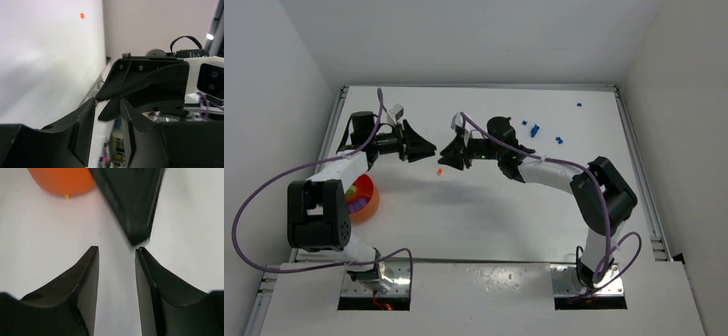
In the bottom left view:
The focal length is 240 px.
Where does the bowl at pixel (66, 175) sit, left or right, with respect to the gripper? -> That's left.
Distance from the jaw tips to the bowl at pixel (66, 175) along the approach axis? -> The bowl at pixel (66, 175): 20.9 centimeters.
